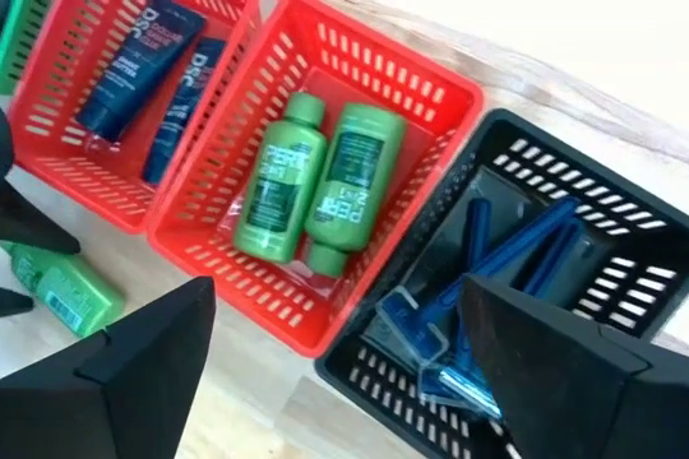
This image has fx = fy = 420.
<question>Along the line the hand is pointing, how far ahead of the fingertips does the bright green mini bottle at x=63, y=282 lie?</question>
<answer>14.7cm</answer>
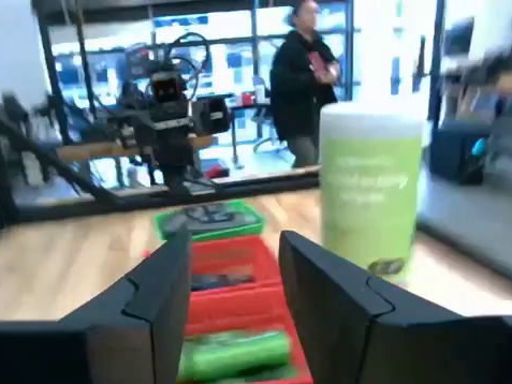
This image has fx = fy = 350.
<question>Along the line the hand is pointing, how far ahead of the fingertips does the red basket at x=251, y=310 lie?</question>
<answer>17.9cm</answer>
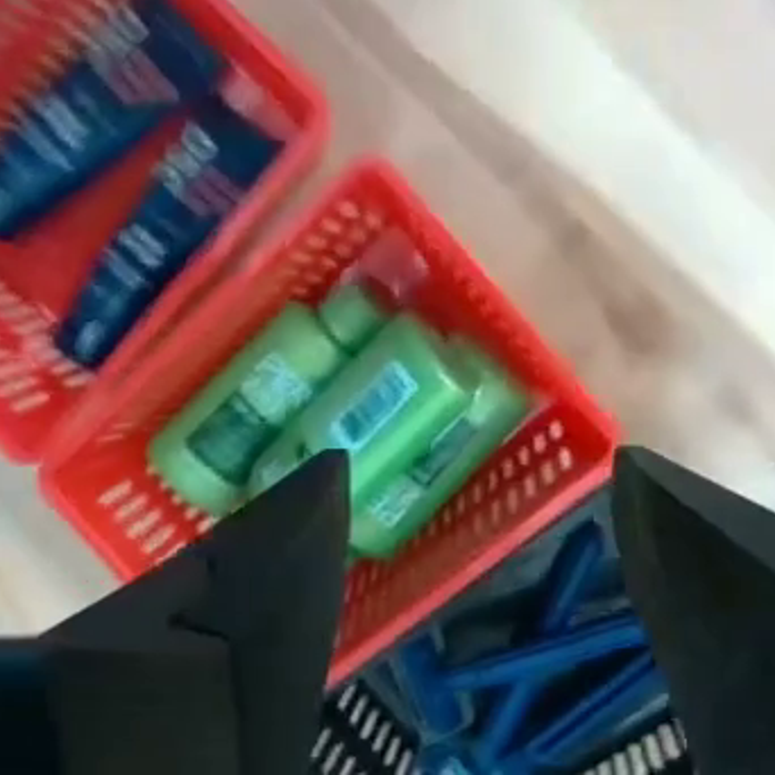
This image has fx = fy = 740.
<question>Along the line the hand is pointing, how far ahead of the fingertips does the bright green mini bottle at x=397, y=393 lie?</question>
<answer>11.6cm</answer>
